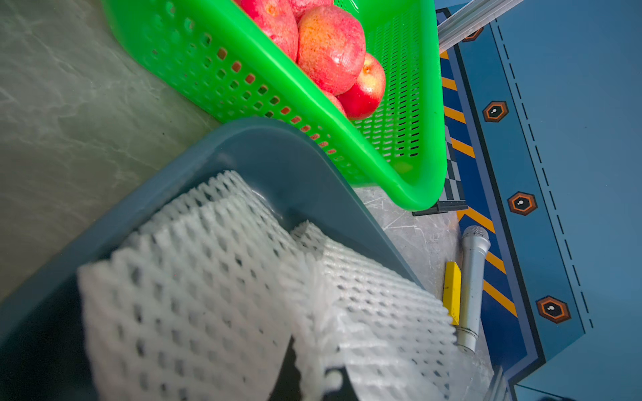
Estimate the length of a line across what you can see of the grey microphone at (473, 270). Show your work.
Actual span ≈ 22.1 cm
Opposite edges: (469, 352), (476, 225)
Apparent span = sqrt((476 - 469)^2 + (352 - 225)^2) = 127 px
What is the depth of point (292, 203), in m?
0.170
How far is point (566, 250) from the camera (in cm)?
42.4
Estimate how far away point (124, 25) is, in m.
0.110
